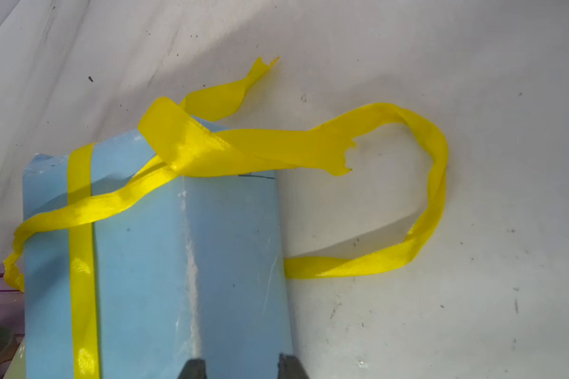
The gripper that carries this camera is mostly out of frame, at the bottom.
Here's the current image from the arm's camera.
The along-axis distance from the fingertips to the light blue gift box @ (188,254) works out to 0.036 m.
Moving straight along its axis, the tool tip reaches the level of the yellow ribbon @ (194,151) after 0.050 m.
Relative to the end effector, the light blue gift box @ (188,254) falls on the left.
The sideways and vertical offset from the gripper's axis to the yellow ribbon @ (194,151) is 0.017 m left and 0.048 m up.
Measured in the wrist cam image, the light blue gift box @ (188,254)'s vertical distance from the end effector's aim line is 0.015 m up.
